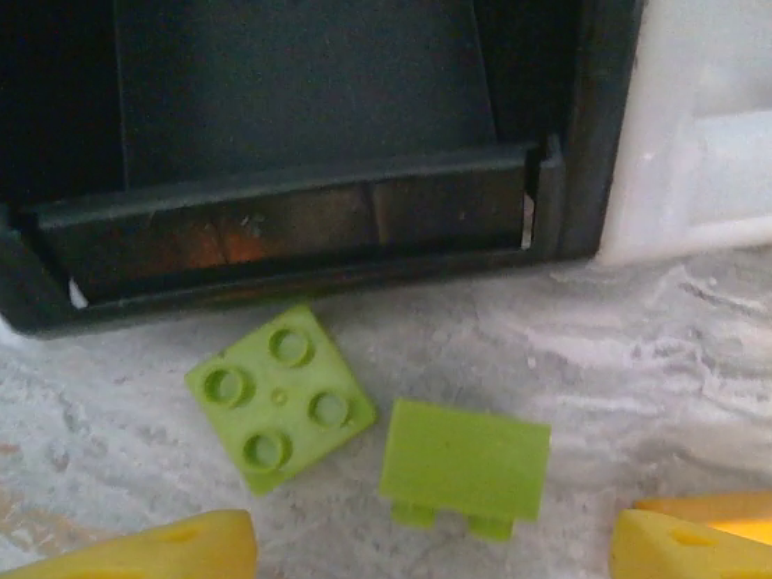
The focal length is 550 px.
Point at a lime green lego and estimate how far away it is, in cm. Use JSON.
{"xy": [280, 396], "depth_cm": 11.9}
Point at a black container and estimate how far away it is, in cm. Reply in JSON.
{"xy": [177, 152], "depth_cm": 14.3}
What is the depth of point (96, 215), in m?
0.098
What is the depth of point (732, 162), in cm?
10.4
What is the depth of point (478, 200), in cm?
10.4
